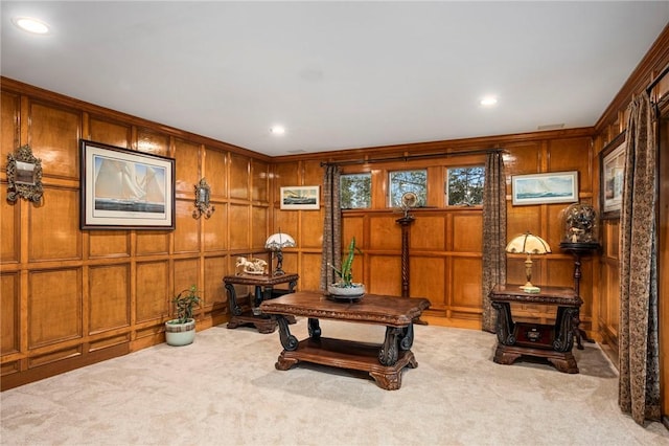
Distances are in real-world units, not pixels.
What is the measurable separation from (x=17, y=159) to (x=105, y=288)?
1418 millimetres

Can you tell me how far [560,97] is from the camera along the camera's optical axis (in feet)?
12.0

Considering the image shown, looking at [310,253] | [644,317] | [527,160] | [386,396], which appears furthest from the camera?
[310,253]

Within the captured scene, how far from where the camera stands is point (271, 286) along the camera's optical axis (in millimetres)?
5121

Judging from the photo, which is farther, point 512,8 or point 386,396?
point 386,396

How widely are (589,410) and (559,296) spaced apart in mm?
1098

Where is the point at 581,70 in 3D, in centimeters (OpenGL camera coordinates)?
(192, 118, -303)

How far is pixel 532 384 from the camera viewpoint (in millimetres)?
3312

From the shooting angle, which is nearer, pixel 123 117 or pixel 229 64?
pixel 229 64

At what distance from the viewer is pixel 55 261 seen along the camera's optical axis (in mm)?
3539

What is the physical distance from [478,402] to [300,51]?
2.88 m

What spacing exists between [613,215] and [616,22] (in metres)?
2.31

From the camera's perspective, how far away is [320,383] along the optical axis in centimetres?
333

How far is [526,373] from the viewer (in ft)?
11.7

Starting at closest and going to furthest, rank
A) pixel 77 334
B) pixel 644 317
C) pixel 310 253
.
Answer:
pixel 644 317
pixel 77 334
pixel 310 253

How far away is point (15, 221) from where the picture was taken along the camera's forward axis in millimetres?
3270

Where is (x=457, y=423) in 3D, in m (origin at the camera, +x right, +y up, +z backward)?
(0.83, -1.36, -2.65)

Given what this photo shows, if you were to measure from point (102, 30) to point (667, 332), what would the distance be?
415cm

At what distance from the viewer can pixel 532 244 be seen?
152 inches

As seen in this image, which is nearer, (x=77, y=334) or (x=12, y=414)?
(x=12, y=414)

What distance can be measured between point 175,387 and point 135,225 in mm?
1879

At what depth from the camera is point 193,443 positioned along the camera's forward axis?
239 centimetres

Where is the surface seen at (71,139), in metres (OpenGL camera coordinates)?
(-2.49, 0.79, -3.71)
